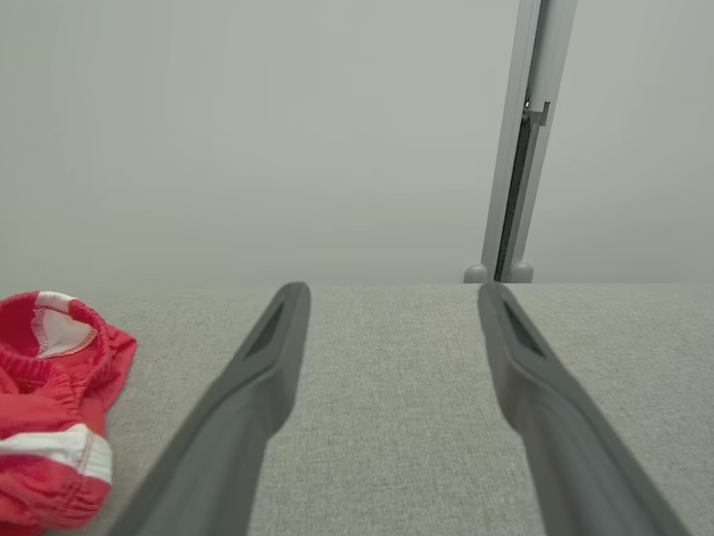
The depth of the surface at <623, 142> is 653 mm.
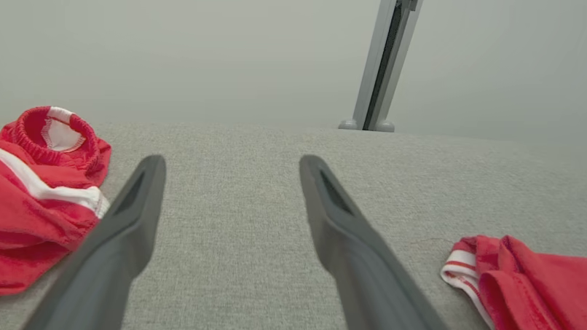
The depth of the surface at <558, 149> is 485 mm.
